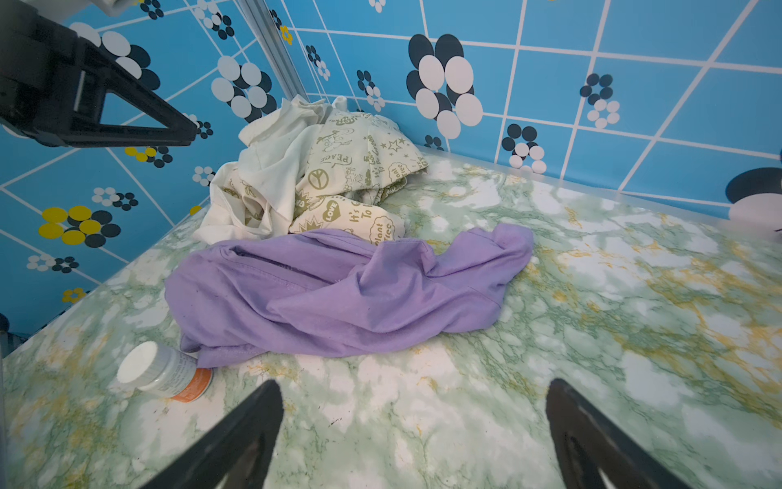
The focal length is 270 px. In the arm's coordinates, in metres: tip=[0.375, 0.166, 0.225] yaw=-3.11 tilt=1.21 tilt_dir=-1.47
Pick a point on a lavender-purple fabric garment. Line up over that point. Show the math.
Lavender-purple fabric garment: at (313, 292)
Where the gripper would land: (449, 460)
Offset right in the picture ≈ -0.140 m
Offset up in the picture ≈ 0.144 m
Picture right, in the arm's axes = (cos(yaw), sin(yaw)) = (cos(-3.11), sin(-3.11)) = (-1.000, -0.032)
Picture up, in the arm's axes = (-sin(yaw), cos(yaw)) = (0.032, -1.000)
Move = offset right × picture right + offset up × picture up = -0.140 × (-1.000, -0.032) + 0.144 × (0.032, -1.000) = (0.145, -0.140) m
Target = tip + move = (0.375, 0.166) + (0.145, -0.140) = (0.520, 0.026) m
Distance to move = √(0.145² + (-0.140)²) = 0.202 m
Already lined up (within 0.02 m)? 0.202 ≥ 0.02, so no
